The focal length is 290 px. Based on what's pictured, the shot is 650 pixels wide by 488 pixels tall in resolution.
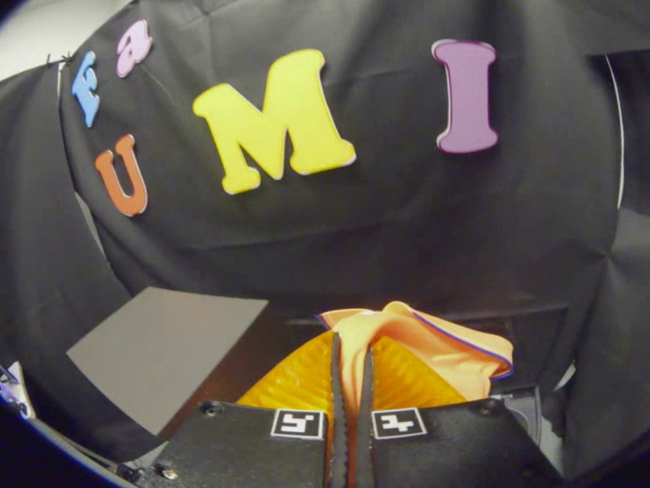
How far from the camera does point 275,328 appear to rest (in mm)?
434

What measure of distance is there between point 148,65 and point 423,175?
34.11 inches

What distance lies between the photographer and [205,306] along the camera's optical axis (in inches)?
18.02

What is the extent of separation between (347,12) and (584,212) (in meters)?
0.73

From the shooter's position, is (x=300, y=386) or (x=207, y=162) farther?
(x=207, y=162)

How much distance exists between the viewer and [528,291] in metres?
0.60

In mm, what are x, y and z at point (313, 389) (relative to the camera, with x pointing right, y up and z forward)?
(-6, -63, 94)

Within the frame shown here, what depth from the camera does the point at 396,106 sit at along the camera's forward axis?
0.48m

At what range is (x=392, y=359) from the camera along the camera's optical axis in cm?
11.6

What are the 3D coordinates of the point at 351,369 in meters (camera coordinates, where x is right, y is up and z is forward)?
(0.010, -0.064, 0.114)

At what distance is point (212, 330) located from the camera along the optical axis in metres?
0.39

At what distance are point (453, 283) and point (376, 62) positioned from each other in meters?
0.61

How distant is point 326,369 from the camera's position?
0.11 meters

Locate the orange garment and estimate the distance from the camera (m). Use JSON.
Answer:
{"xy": [431, 344], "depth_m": 0.146}

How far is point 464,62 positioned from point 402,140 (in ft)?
0.76

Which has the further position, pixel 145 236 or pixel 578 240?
pixel 145 236

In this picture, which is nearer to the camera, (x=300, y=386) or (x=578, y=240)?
(x=300, y=386)

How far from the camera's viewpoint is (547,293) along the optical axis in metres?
0.58
